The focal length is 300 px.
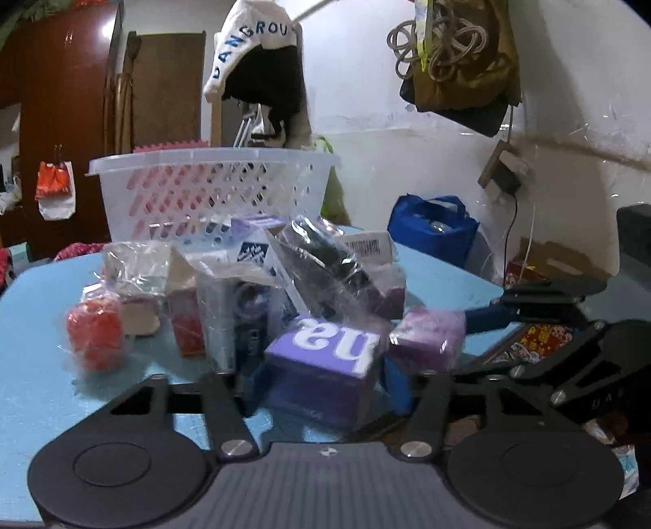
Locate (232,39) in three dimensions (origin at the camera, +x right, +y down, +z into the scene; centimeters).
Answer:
(-40.1, -106.9, 92.4)

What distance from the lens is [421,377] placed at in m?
0.102

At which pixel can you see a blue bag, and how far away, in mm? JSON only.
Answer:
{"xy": [430, 227], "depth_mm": 738}

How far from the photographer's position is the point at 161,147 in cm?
223.2

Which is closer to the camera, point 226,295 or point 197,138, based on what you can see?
point 226,295

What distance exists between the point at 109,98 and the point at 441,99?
2.478 metres

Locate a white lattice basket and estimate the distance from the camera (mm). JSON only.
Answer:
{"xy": [211, 162], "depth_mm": 254}

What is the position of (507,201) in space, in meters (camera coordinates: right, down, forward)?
(0.440, -0.213, 0.622)

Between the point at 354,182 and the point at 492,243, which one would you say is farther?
the point at 354,182

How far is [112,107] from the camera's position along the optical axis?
5.519 feet

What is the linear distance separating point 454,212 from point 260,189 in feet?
2.103

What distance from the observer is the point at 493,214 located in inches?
26.54

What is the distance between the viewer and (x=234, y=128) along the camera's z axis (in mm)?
2355

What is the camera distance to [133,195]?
24.0cm

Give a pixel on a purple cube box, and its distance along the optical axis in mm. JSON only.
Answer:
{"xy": [330, 358], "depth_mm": 129}

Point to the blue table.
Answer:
(36, 325)

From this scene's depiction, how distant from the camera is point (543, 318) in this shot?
16.8cm

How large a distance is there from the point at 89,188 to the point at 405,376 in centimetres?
250.7

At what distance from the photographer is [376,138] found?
3.154ft

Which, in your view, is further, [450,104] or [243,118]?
[243,118]

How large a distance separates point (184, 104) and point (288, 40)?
1.630 meters
